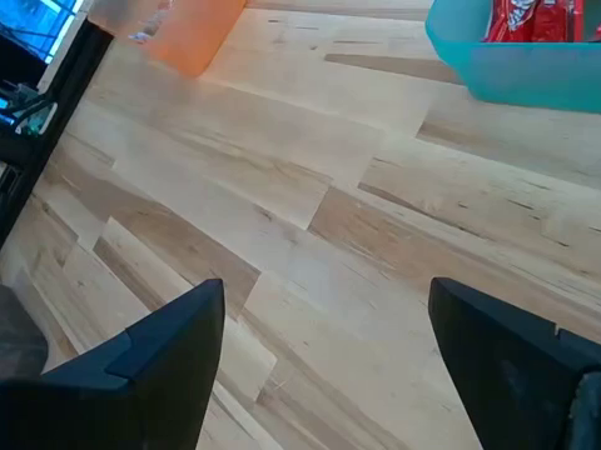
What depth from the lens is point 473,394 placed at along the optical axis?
3.39 inches

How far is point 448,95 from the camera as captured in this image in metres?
0.275

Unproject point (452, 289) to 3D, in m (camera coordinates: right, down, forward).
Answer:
(0.036, 0.015, 0.097)

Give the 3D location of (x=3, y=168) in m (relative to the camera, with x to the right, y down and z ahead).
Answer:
(-0.453, -0.087, 0.609)

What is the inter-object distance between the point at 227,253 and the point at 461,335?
0.885 ft

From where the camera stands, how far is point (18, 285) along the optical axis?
0.525 meters

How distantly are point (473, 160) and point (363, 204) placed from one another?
76 mm

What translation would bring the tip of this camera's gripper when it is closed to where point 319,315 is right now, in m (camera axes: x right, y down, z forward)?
(0.004, 0.043, 0.169)

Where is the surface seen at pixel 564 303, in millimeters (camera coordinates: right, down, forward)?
(135, 40, 207)

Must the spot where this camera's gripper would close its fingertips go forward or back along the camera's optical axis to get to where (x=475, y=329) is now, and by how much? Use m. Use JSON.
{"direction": "back", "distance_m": 0.025}

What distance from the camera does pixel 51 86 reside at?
60.3 cm

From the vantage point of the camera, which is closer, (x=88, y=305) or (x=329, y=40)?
(x=329, y=40)

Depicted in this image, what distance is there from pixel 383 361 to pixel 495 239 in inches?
3.84

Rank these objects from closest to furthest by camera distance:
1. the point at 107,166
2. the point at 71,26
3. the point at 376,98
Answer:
1. the point at 376,98
2. the point at 107,166
3. the point at 71,26

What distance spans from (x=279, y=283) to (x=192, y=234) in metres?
0.113

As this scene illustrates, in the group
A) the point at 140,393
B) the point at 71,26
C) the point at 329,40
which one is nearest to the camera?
the point at 140,393

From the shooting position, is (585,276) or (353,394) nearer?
(585,276)

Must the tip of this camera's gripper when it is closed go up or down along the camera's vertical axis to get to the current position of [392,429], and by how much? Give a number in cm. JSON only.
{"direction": "down", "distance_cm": 9.9}

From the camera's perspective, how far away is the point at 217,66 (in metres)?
0.428

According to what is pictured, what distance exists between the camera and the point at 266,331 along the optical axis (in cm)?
29.7

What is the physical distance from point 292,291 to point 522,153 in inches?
6.83

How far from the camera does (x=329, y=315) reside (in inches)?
10.81

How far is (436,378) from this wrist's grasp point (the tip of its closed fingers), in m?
0.152

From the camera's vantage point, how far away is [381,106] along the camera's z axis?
30.2cm

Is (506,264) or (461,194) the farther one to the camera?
(461,194)

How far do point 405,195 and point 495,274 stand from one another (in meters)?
0.075

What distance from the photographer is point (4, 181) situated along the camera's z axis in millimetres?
598
